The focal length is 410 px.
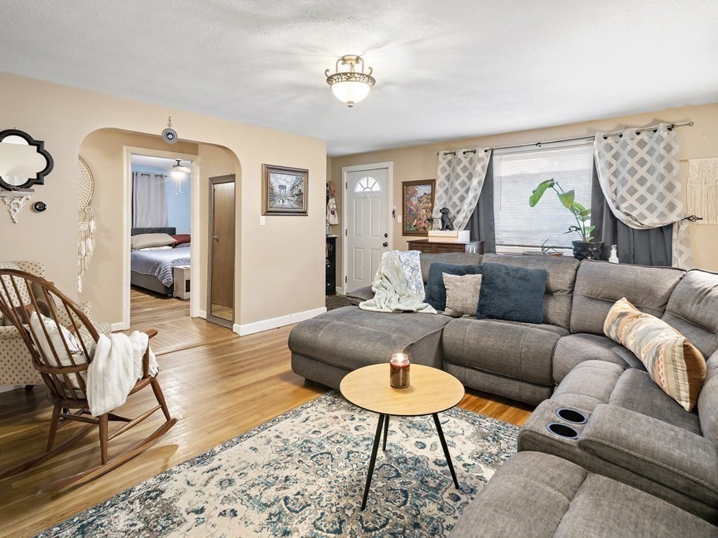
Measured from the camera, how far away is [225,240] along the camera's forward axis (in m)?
5.22

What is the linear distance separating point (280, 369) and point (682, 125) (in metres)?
4.38

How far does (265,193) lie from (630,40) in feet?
12.0

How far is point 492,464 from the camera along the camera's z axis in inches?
83.4

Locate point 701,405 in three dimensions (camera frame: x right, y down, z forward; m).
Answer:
(1.40, 0.56, 1.66)

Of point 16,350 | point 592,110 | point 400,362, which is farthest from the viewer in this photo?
point 592,110

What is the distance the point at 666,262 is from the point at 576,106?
1759 millimetres

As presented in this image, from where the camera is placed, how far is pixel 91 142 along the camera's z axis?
15.4 feet

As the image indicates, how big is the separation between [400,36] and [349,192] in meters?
4.54

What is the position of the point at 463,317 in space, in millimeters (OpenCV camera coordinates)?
(863, 402, 3374)

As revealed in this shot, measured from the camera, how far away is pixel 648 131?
4002 millimetres

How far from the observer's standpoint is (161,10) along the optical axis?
7.16 ft

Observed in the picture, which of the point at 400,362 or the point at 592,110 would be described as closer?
the point at 400,362

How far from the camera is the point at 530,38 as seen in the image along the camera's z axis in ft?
8.06

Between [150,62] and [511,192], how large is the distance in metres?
4.04

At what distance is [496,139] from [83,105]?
438 centimetres

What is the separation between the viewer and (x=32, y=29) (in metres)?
2.42

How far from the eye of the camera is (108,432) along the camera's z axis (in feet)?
7.76

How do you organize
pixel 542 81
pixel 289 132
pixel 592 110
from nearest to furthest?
pixel 542 81 < pixel 592 110 < pixel 289 132

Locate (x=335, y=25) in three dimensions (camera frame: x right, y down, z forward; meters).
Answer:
(-0.13, -1.37, 2.31)

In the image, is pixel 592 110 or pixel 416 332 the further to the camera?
pixel 592 110

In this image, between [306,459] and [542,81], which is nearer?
[306,459]

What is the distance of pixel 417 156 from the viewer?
597 centimetres
